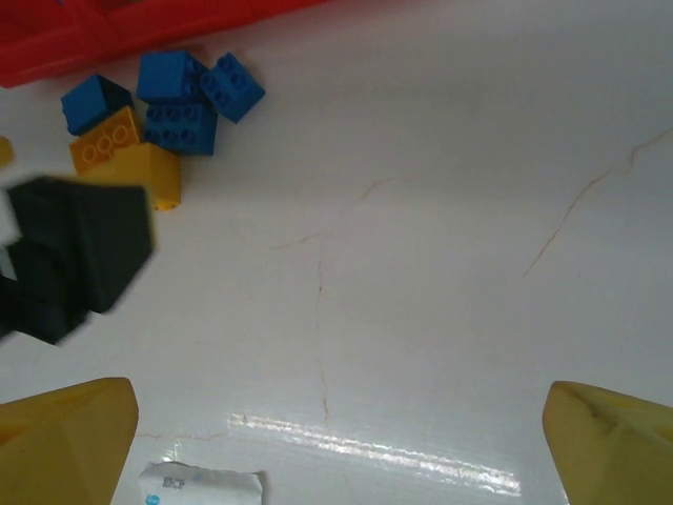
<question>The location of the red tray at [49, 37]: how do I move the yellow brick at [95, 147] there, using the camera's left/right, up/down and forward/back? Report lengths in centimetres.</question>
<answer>left by 2.7, then up by 7.9, then back by 1.1</answer>
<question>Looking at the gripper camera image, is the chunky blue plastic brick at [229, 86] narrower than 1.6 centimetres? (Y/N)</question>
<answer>N</answer>
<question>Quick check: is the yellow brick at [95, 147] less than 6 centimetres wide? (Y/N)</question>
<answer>Y</answer>
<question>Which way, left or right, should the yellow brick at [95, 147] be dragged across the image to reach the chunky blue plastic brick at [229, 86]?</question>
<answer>right</answer>
